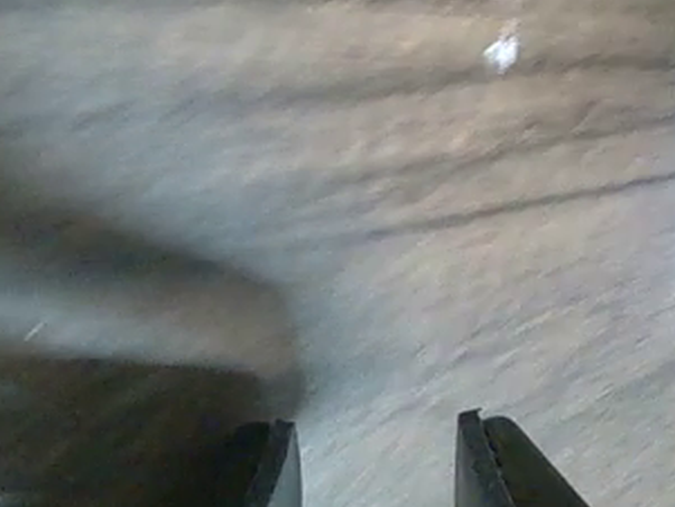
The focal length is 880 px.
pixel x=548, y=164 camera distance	12.4 cm
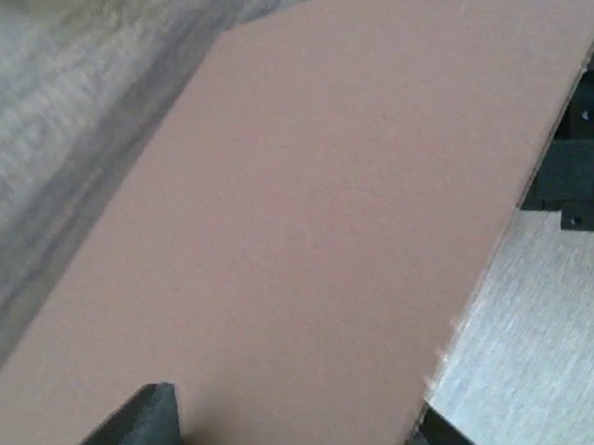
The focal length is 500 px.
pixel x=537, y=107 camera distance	8.6 cm
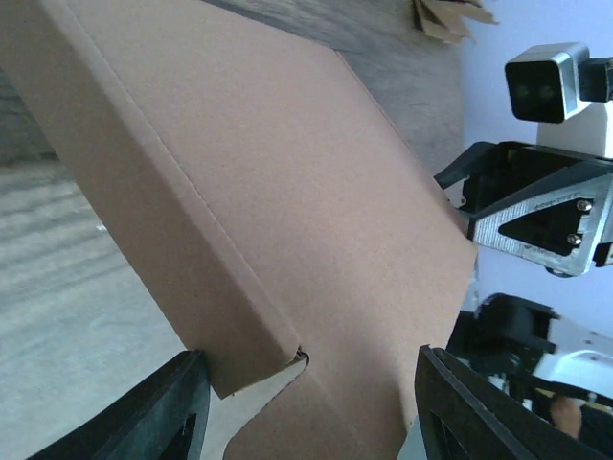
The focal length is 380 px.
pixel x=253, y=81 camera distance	14.5 cm
